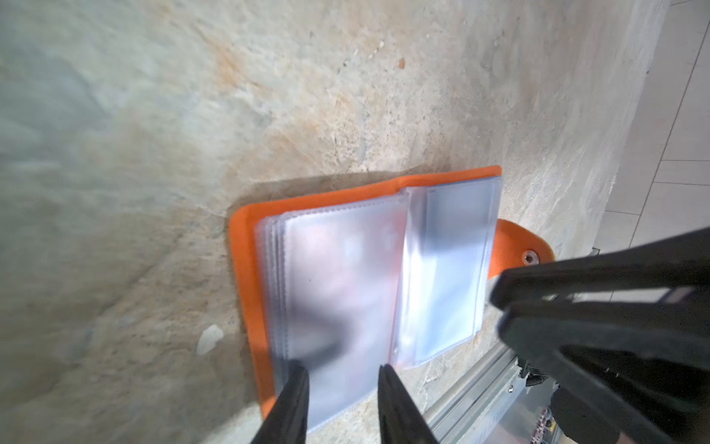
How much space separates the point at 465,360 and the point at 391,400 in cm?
18.7

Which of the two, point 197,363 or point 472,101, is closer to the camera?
point 197,363

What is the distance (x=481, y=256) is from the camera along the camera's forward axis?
145 mm

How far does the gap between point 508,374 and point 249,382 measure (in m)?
0.34

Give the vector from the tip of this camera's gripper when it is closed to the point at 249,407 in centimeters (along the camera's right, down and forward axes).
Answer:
(-3.4, 1.0, 0.0)

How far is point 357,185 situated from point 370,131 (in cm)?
2.0

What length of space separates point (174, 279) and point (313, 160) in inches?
2.13

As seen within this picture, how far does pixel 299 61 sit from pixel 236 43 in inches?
0.72

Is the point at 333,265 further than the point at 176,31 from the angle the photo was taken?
Yes

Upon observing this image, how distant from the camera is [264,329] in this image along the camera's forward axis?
0.09 metres

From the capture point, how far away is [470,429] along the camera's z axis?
0.27 m

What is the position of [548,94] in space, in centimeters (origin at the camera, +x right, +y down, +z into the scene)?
(16.4, -10.5, 19.6)

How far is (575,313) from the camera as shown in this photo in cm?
6.8

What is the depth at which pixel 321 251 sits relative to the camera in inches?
3.32

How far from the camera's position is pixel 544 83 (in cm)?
18.6

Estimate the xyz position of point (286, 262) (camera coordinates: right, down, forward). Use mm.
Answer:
(-18, 8, 79)

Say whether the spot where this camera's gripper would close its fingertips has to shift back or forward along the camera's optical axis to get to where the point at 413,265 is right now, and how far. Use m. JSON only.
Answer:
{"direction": "forward", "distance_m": 0.023}

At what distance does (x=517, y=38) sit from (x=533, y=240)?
114 mm

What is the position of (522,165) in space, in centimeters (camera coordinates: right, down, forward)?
(14.5, -5.3, 19.8)

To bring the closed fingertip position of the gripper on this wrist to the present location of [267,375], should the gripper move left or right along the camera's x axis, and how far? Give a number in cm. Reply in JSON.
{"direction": "left", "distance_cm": 2.6}

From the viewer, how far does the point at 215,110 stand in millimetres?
66

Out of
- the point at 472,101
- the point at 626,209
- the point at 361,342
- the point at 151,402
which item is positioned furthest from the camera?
the point at 626,209

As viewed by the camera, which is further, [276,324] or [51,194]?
[276,324]

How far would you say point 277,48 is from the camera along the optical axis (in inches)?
2.83

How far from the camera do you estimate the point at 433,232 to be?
119 millimetres

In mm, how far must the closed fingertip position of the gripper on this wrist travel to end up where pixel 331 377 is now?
9

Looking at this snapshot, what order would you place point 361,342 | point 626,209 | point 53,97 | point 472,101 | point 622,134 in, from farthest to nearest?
point 626,209 → point 622,134 → point 472,101 → point 361,342 → point 53,97
